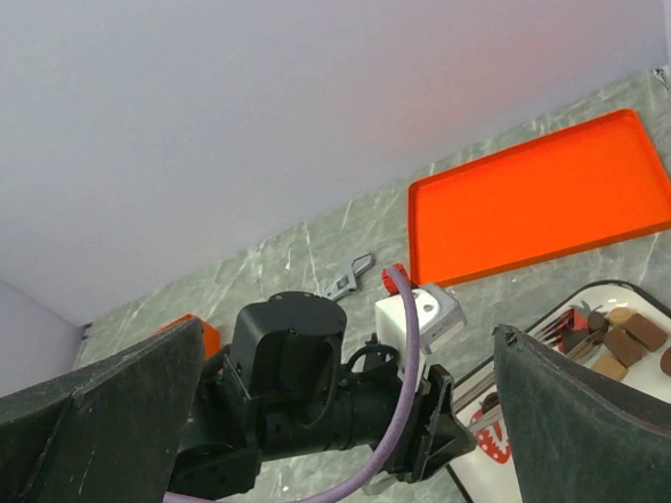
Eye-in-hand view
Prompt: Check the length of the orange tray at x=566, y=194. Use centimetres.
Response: I'd say 32.6 centimetres.

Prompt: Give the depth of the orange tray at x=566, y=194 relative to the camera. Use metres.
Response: I'd estimate 0.628 metres.

